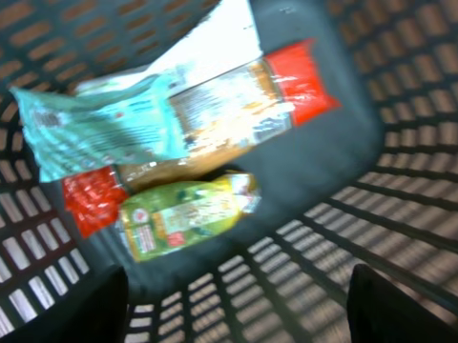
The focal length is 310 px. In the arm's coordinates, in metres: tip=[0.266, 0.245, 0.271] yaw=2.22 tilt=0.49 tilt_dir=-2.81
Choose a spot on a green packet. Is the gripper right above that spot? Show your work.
Green packet: pixel (181, 212)
Spot straight below the gripper: (195, 209)
Gap right in the image ~ -0.013 m
Gap up in the image ~ -0.004 m
Image right, in the arm's axes = (cos(yaw), sin(yaw)) = (cos(2.22), sin(2.22)) = (-0.605, 0.797)
Image up, in the arm's axes = (-sin(yaw), cos(yaw)) = (-0.797, -0.605)
Move = gap right * image right + gap up * image up = -0.013 * (-0.605, 0.797) + (-0.004) * (-0.797, -0.605) = (0.011, -0.008) m
New position = tip + move = (0.266, 0.245) + (0.011, -0.008) = (0.277, 0.237) m
Distance to move = sqrt(0.011**2 + (-0.008)**2) = 0.014 m
Lined up (within 0.02 m)? 0.014 < 0.02, so yes
